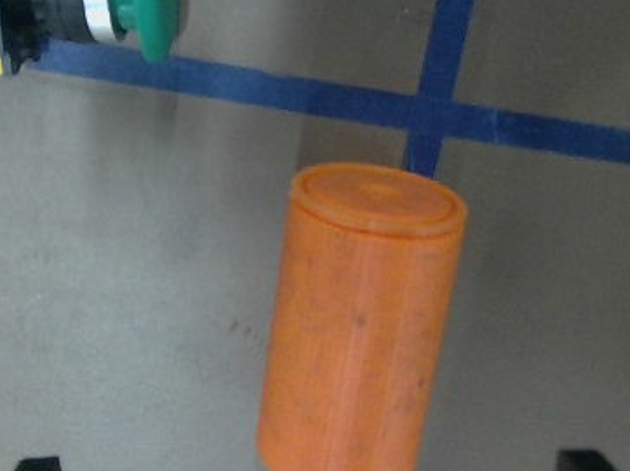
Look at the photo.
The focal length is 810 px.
Q: From the camera, how far is the spot at pixel 469,110?
[A] 15.8cm
[B] 7.4cm
[C] 10.8cm
[D] 23.1cm
A: [D] 23.1cm
Q: Which of the spot at pixel 133,6 or the spot at pixel 235,256 is the shorter distance from the camera?
[A] the spot at pixel 133,6
[B] the spot at pixel 235,256
A: [A] the spot at pixel 133,6
Q: i need the depth for the spot at pixel 491,155
[A] 57.4cm
[B] 36.9cm
[C] 23.7cm
A: [C] 23.7cm
Q: What's the depth of the spot at pixel 260,334 in this frame?
[A] 5.8cm
[B] 12.1cm
[C] 25.2cm
[D] 52.4cm
A: [C] 25.2cm
Q: Find the distance between the spot at pixel 467,113 and the camera.
[A] 42.1cm
[B] 23.1cm
A: [B] 23.1cm
